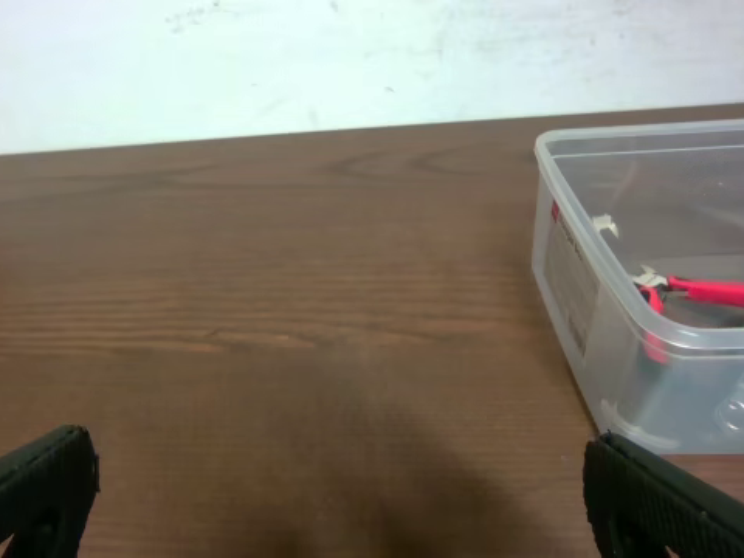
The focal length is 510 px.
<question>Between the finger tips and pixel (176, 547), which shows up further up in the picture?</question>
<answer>the finger tips</answer>
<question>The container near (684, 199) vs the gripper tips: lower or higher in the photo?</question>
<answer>higher</answer>
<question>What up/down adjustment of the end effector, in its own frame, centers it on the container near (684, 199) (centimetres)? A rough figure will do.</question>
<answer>down 3</answer>
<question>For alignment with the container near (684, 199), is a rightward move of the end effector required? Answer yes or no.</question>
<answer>yes</answer>
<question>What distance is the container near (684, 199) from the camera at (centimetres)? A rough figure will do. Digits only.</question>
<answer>34</answer>
